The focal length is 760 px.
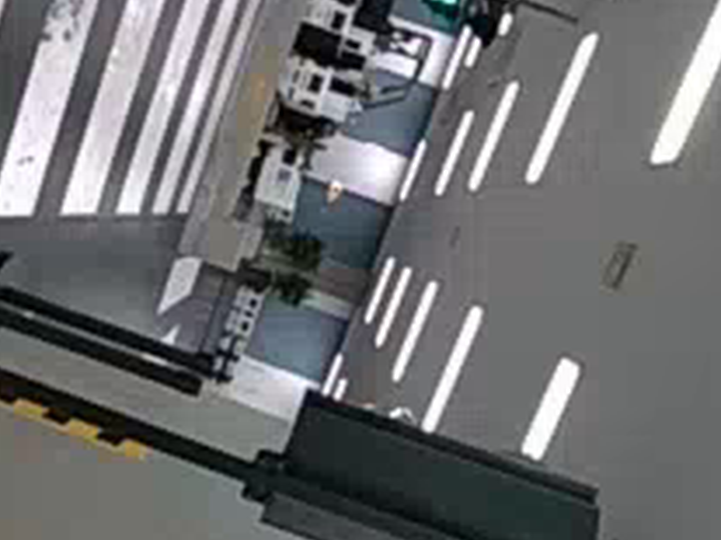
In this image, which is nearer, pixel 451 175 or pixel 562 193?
pixel 562 193

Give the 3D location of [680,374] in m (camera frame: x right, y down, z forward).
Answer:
(1.296, 0.441, 3.364)

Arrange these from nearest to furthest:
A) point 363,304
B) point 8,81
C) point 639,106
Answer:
point 8,81 → point 639,106 → point 363,304

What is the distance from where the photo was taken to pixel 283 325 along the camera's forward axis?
9870 mm

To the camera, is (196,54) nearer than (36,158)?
No

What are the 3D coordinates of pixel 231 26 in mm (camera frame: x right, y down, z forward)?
(-868, -1617, 5036)

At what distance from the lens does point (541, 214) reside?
589.9cm

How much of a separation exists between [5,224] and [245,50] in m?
3.843

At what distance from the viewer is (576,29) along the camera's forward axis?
6.700 metres

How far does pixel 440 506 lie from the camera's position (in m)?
1.678

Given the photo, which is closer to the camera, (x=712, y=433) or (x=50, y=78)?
(x=50, y=78)

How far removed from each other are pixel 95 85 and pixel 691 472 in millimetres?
2706

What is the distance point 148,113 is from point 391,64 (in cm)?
646.9

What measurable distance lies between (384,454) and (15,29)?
61.69 inches

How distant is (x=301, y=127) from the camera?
27.320 ft

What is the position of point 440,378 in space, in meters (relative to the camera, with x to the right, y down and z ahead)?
(0.637, 0.910, 6.469)

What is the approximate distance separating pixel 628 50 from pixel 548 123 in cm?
101.6

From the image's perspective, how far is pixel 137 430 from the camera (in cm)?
157.0

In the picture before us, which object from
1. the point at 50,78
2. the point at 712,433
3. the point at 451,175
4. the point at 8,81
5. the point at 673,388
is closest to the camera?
the point at 8,81

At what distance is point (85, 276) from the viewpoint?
141.26 inches

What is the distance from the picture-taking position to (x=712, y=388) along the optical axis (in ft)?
10.254

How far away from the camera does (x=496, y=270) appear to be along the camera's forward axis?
635.9cm

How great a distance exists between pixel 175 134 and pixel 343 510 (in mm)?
3371
